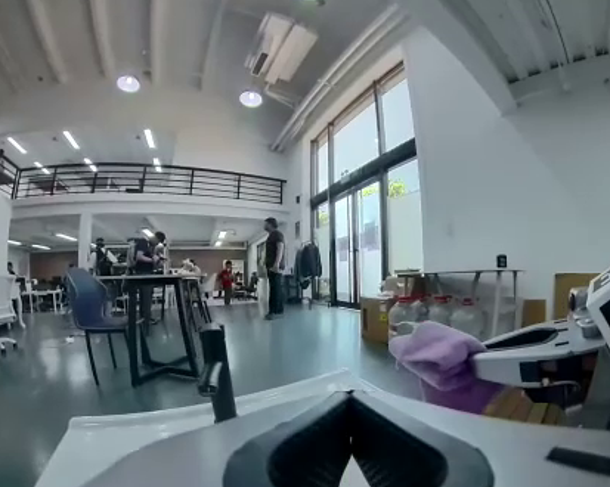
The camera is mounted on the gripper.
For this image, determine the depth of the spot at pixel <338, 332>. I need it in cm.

Approx. 263.4 centimetres.

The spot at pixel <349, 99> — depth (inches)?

Approx. 171.9 inches.

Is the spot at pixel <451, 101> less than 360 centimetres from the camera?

Yes.

